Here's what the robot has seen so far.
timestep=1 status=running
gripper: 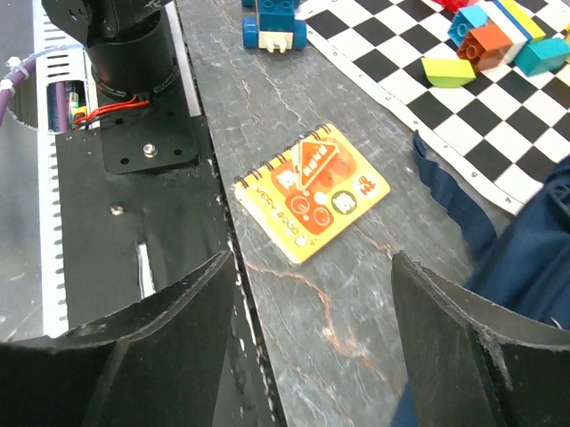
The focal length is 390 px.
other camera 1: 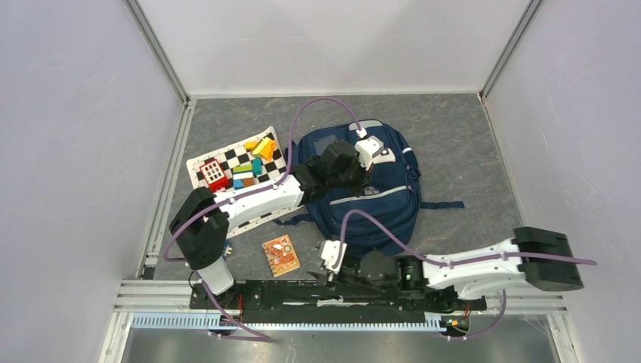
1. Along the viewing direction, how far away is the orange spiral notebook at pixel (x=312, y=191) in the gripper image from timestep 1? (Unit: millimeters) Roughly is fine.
308
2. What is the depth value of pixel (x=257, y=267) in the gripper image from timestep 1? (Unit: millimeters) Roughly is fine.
287
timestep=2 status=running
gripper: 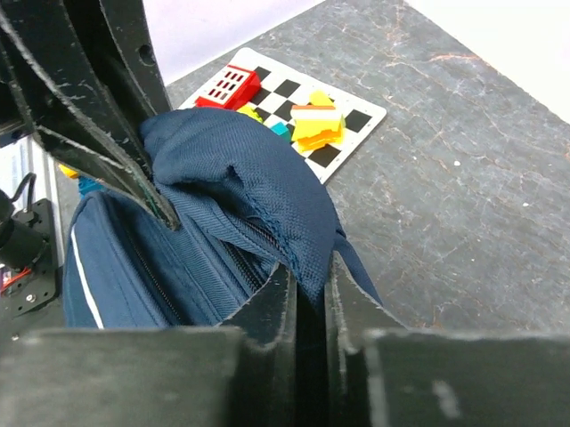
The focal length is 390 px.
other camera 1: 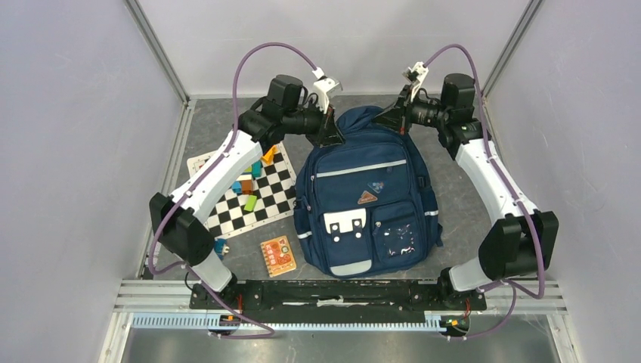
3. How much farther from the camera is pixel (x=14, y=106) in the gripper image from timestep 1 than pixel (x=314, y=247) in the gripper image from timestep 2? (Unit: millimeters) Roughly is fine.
218
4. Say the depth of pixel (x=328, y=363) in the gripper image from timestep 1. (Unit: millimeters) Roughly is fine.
260
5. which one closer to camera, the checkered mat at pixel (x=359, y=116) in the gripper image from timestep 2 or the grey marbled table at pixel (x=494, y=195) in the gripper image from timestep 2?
grey marbled table
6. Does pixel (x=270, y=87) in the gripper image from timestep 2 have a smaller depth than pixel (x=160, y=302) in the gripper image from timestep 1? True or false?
False.
